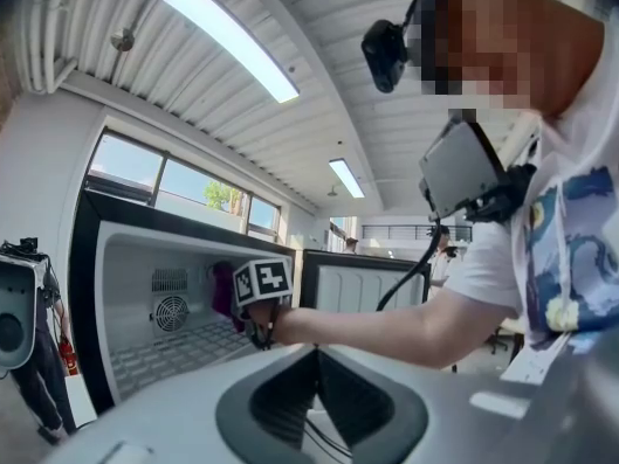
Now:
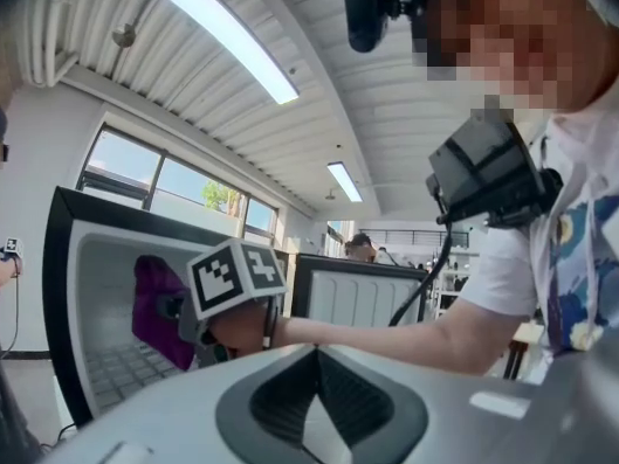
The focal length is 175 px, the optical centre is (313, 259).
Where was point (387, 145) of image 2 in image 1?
[388, 141]
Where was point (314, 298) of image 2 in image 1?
[321, 291]
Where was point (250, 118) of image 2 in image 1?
[252, 118]
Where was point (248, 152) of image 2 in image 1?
[250, 151]
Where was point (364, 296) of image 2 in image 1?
[369, 289]
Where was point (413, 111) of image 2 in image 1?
[413, 107]
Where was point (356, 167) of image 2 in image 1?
[358, 163]
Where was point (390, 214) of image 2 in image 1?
[392, 209]
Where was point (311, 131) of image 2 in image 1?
[312, 129]
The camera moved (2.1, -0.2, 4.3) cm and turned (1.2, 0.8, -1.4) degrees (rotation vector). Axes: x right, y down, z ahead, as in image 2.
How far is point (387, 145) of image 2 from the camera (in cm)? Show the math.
In image 1: (388, 141)
Lens distortion: too large to triangulate
Depth ≈ 187.4 cm
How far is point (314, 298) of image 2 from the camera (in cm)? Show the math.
In image 1: (321, 291)
Lens distortion: small
Corrected for the turn = (321, 291) rotated by (-1.2, -0.8, 1.4) degrees = (318, 295)
Shift in x = 318 − 314 = 4 px, too small to triangulate
Depth ≈ 36.8 cm
